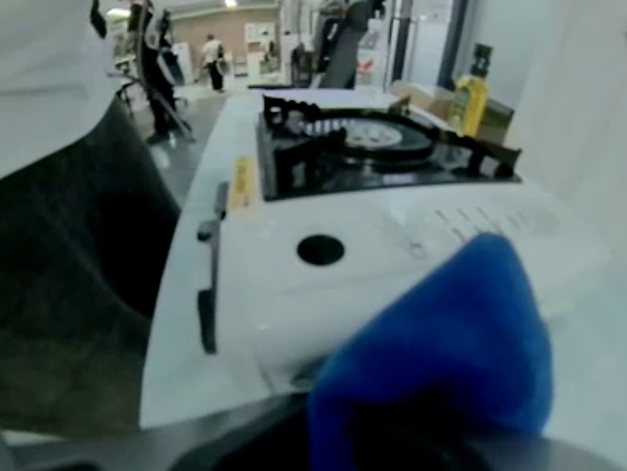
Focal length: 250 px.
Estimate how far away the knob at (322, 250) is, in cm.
11.2
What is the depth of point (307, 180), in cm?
15.7
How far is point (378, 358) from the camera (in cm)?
8.6
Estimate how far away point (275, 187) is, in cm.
14.8
